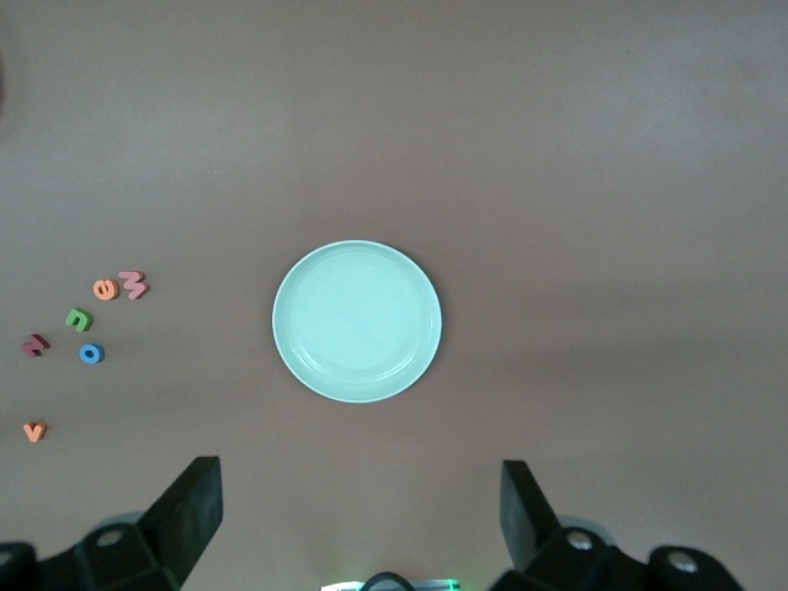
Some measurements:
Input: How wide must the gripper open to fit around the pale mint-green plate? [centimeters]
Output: 19.9 centimetres
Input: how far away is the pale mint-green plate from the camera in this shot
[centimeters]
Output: 57.7 centimetres
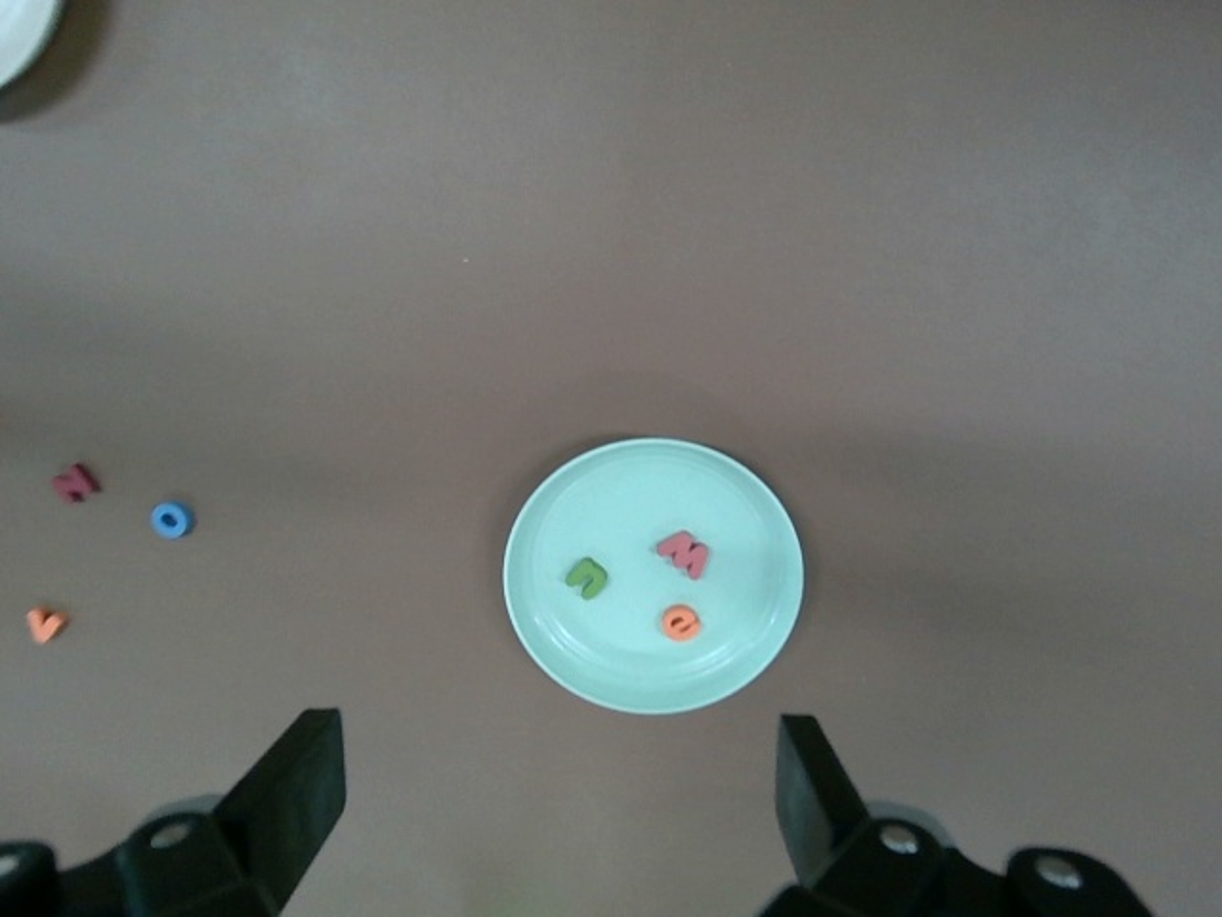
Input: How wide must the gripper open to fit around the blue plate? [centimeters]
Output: 19.8 centimetres
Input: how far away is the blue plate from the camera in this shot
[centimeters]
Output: 49.5 centimetres
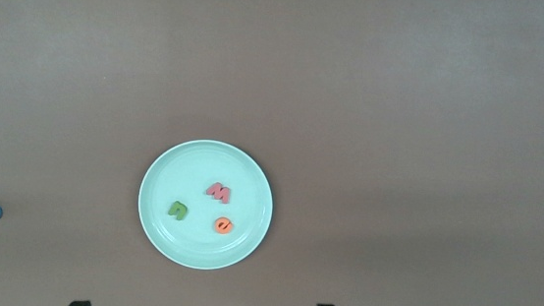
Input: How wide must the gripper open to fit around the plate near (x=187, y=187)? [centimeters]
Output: 19.9 centimetres
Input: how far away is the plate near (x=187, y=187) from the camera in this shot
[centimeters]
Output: 57.9 centimetres
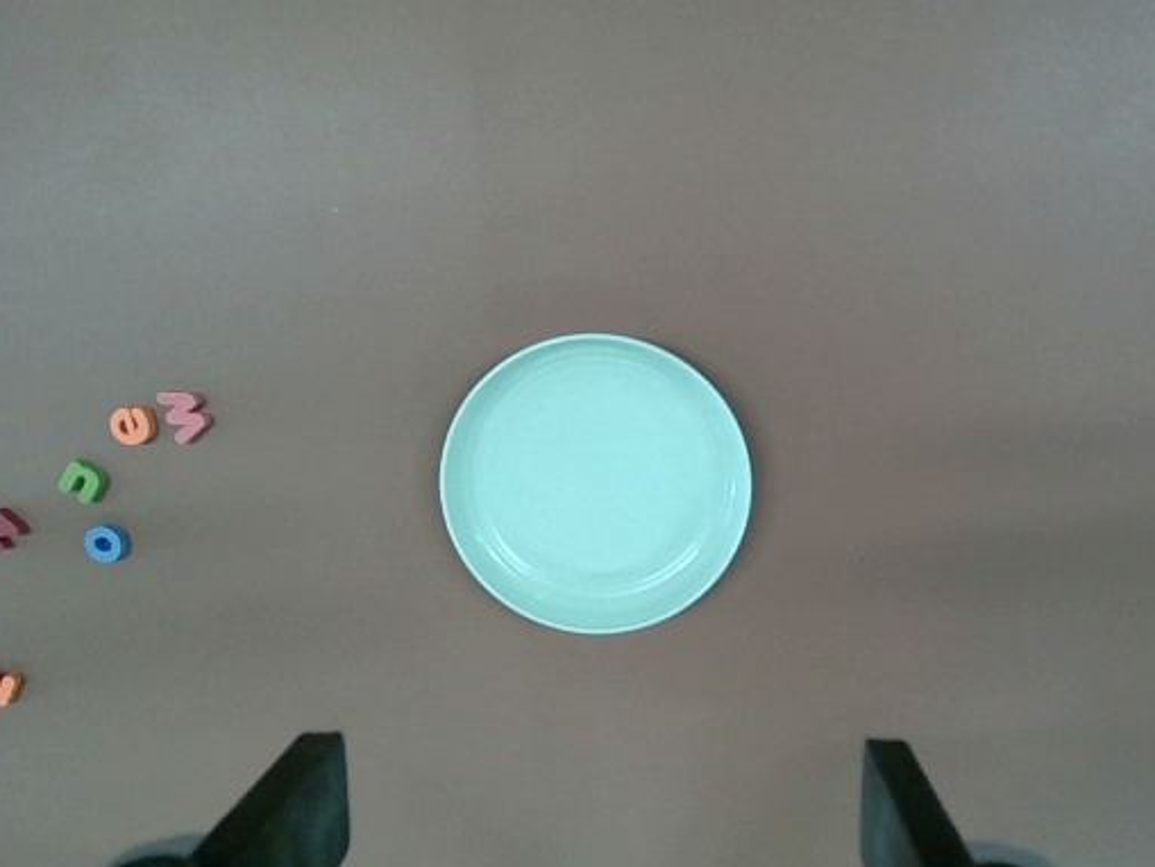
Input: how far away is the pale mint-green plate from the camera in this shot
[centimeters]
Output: 57.8 centimetres
